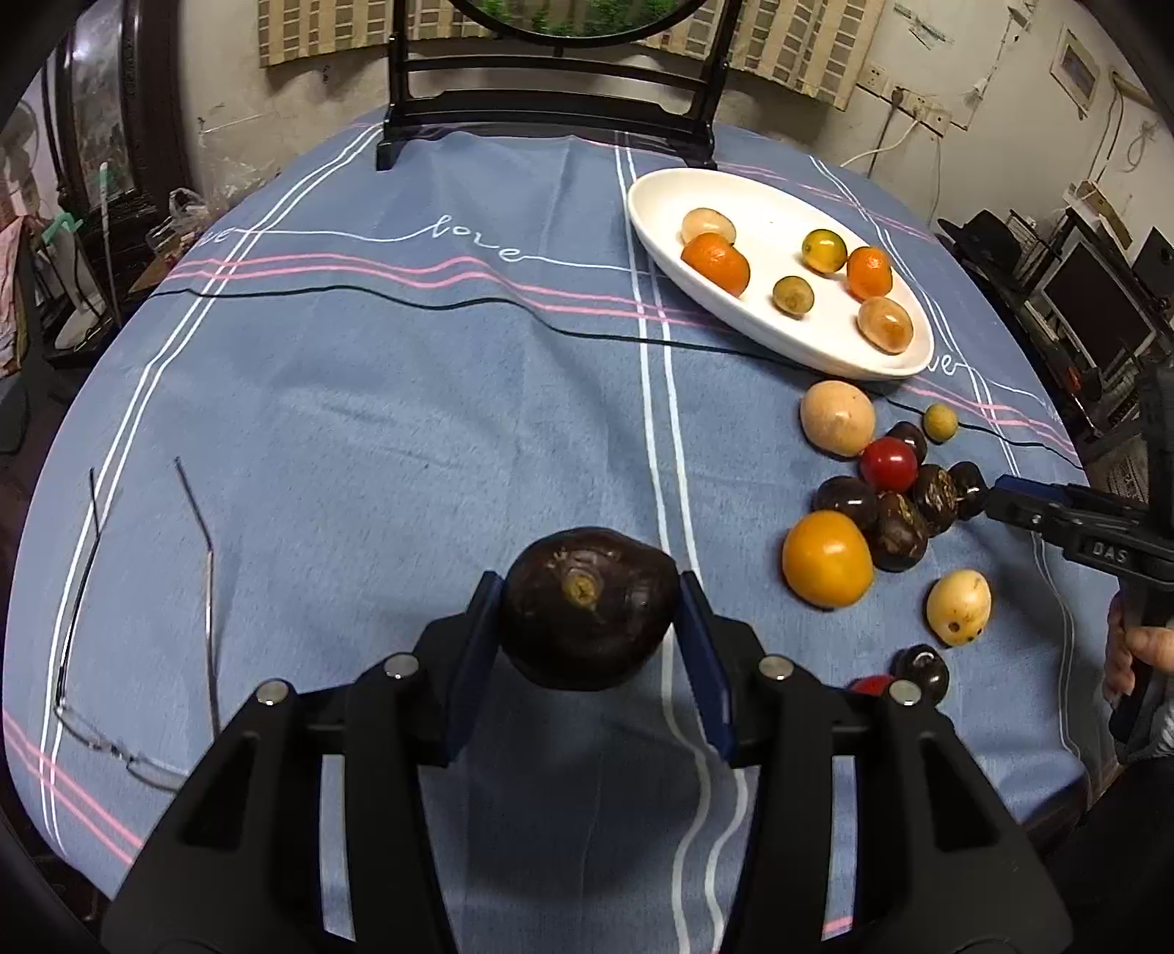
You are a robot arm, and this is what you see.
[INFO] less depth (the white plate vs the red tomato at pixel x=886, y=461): The red tomato.
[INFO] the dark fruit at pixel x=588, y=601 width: 4.2 cm.
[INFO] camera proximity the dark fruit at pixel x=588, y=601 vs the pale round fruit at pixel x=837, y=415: The dark fruit.
